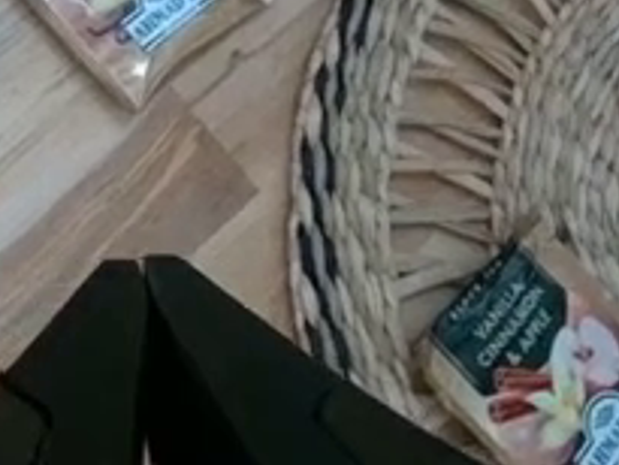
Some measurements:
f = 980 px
The photo places the spot at [227, 397] at a depth of 7.5 centimeters.
In this photo, of the spot at [297, 394] and the spot at [412, 182], the one closer to the camera is the spot at [297, 394].
The spot at [19, 107] lies at roughly 25.2 centimeters from the camera.
Along the camera's viewing axis, the spot at [161, 61] is 26.8 centimeters out.
The distance from the camera to the spot at [255, 161] is 27.9 centimeters.
